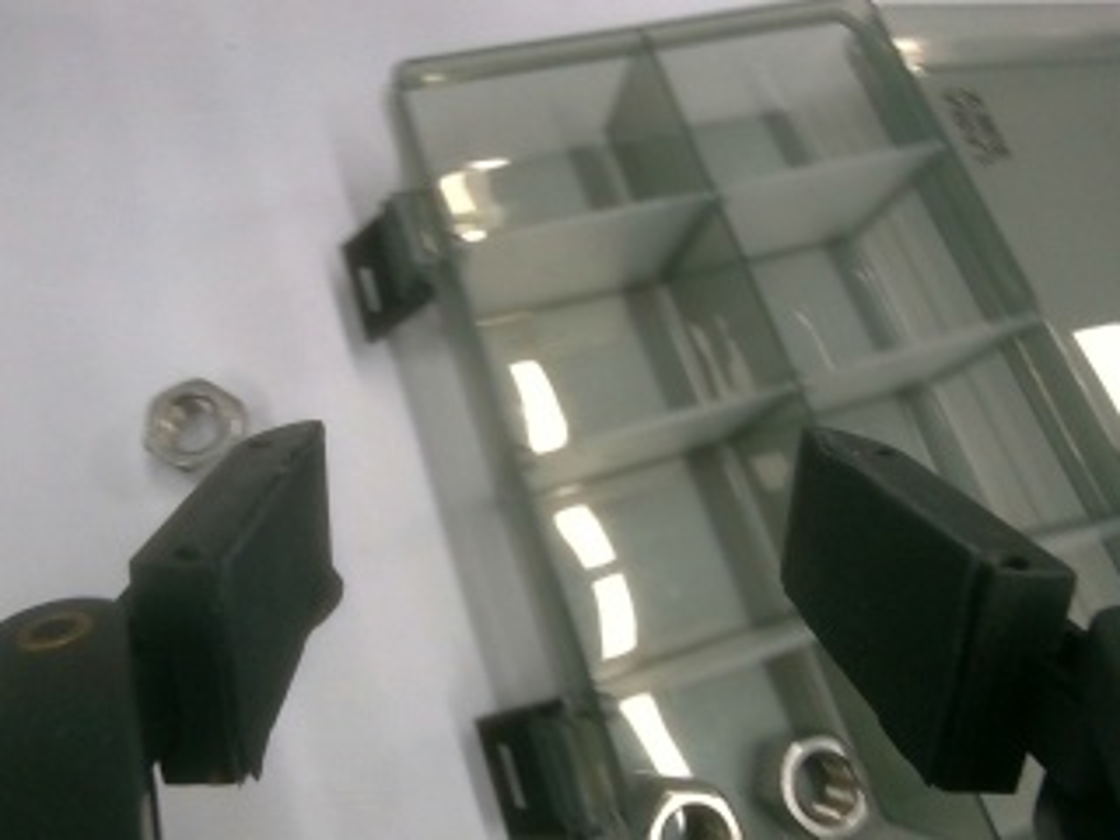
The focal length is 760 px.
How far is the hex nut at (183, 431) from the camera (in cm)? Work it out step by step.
Real size ~ 2.1 cm
Opposite edges: (157, 454), (229, 392)
Apparent size = sqrt((229 - 157)**2 + (454 - 392)**2) = 95 px
Distance from the camera = focal length * real size / apparent size = 760 * 2.1 / 95 = 16.8 cm
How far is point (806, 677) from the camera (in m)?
0.181
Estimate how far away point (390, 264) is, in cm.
17.9
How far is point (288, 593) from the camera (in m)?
0.084
